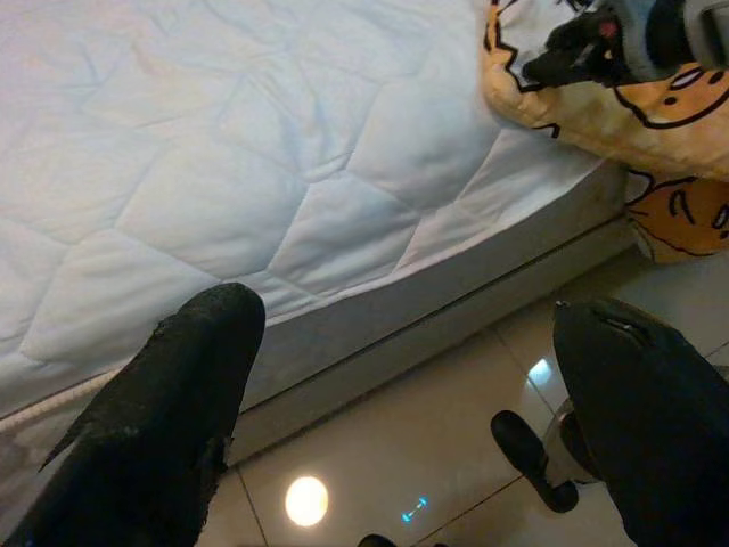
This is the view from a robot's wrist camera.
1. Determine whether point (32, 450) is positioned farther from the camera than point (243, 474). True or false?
False.
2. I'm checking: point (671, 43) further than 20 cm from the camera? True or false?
True.
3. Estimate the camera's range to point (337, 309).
46 cm.
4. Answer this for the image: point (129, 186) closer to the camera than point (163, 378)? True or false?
False.
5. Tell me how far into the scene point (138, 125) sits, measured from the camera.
38 cm.
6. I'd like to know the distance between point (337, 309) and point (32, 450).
29 cm.
